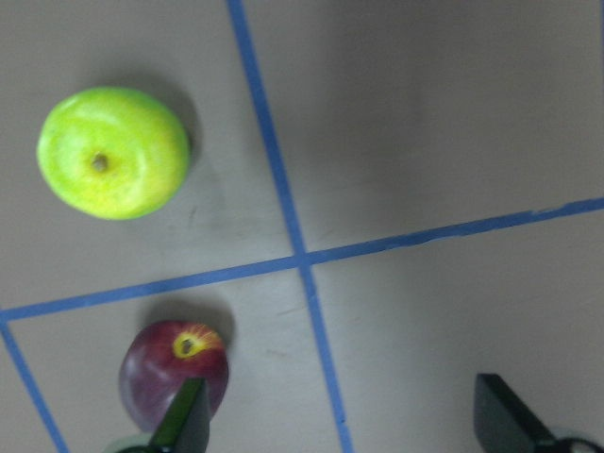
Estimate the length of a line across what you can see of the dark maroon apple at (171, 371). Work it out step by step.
Real size ≈ 7.1 cm
Endpoints: (120, 386), (225, 357)
Apparent size = √((225 - 120)² + (386 - 357)²) = 109 px
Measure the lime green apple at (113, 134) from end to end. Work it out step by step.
Real size ≈ 7.6 cm
Endpoints: (113, 87), (113, 219)
Apparent size = 219 - 87 = 132 px
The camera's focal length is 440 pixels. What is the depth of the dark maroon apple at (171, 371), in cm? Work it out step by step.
Depth = focal length × real size / apparent size = 440 × 7.1 / 109 = 28.7 cm
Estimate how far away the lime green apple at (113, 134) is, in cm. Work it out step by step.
Depth = focal length × real size / apparent size = 440 × 7.6 / 132 = 25.3 cm
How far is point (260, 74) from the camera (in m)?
0.278
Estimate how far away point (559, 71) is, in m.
0.282
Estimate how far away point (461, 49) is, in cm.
27.6
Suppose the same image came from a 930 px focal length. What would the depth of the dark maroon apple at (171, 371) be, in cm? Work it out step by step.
Depth = focal length × real size / apparent size = 930 × 7.1 / 109 = 60.6 cm
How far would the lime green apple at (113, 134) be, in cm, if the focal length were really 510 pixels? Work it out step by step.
Depth = focal length × real size / apparent size = 510 × 7.6 / 132 = 29.4 cm
